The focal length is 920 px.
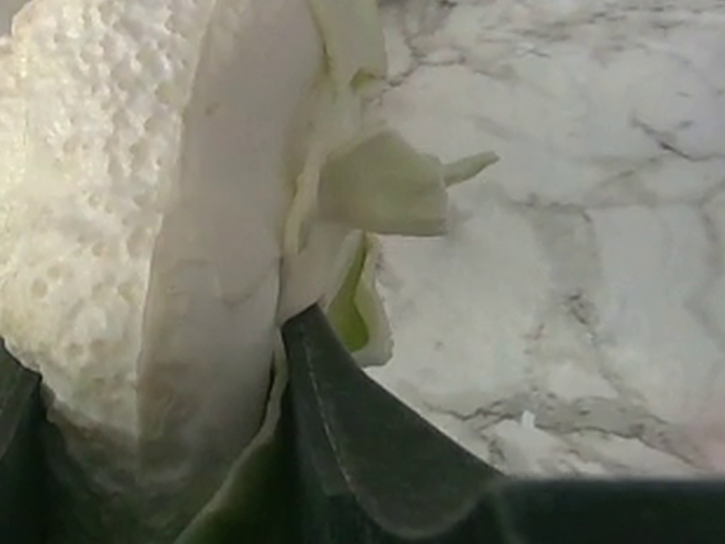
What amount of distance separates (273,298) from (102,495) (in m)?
0.03

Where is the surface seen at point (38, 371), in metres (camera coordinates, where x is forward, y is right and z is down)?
(0.105, -0.038, 0.012)

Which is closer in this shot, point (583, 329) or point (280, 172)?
point (280, 172)

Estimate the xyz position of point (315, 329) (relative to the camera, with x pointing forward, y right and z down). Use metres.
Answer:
(0.124, -0.007, 0.008)

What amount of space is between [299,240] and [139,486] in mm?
38

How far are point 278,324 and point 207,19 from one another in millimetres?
41

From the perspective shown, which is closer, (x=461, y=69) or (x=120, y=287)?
(x=120, y=287)

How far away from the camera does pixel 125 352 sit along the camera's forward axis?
0.10 m

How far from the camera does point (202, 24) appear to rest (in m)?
0.11

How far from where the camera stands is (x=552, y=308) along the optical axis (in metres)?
0.38

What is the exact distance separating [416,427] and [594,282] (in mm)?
287

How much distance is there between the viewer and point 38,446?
0.10 metres

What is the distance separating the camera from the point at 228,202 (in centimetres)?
10.8

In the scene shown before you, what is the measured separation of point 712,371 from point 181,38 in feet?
0.96

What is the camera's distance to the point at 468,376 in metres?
0.40

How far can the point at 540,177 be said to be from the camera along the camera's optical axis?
37.2 cm

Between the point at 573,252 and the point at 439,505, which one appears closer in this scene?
the point at 439,505

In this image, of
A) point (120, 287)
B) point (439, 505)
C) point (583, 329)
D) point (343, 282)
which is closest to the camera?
point (439, 505)

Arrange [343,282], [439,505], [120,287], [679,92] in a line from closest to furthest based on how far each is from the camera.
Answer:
[439,505], [120,287], [343,282], [679,92]

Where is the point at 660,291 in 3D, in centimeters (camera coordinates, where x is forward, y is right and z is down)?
(35.7, 10.7, 0.6)

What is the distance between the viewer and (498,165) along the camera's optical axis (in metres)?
0.38

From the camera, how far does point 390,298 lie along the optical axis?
410mm

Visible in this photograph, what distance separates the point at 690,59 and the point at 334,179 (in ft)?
0.80
